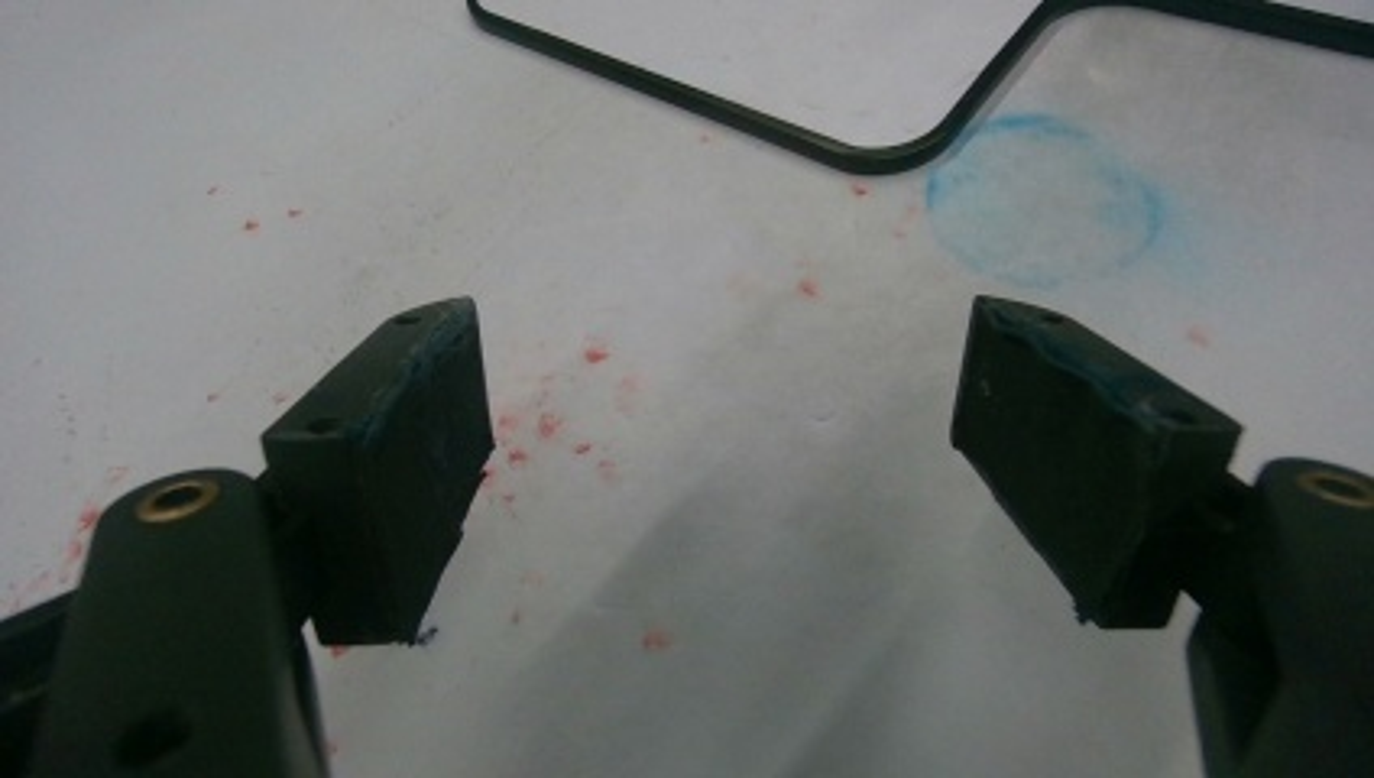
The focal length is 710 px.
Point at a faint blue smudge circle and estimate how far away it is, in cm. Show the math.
Location: (1041, 209)
Opposite edges: (962, 146), (1112, 270)
Apparent span = √((1112 − 962)² + (270 − 146)²) = 195 px
True span ≈ 4.3 cm
Depth = focal length × true span ÷ apparent span = 710 × 4.3 ÷ 195 = 15.7 cm
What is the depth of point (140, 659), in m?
0.056
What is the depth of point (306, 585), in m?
0.075
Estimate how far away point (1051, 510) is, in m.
0.082
